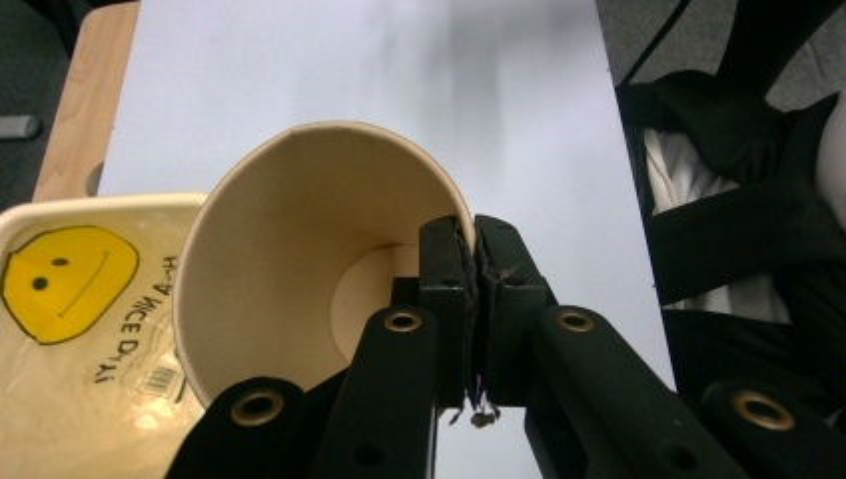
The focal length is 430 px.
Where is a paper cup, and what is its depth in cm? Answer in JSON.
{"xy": [300, 244], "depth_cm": 17.7}
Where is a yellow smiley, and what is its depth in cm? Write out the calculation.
Location: (72, 268)
Edges: (28, 242), (102, 310)
Size in pixels = sqrt((102 - 28)**2 + (310 - 242)**2) = 100 px
Physical size ~ 6.5 cm
Depth = focal length * physical size / size in pixels = 430 * 6.5 / 100 = 27.9 cm
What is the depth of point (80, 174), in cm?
46.3
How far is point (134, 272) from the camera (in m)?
0.307
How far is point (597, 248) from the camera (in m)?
0.343
